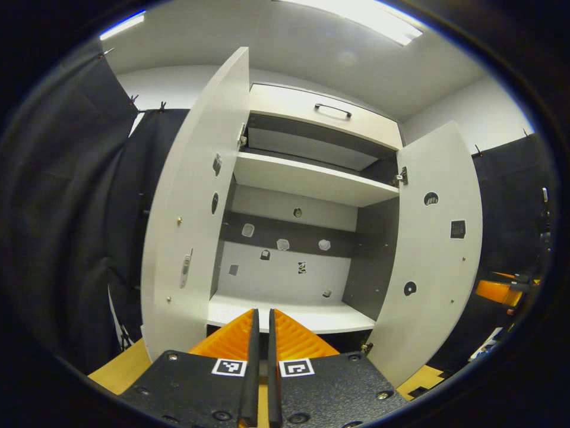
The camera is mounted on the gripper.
open shoe cabinet pixel: (304,178)
direct distance the spot at (346,323)–the spot at (325,151): 652 mm
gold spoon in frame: 0
dark handle pixel: (333,109)
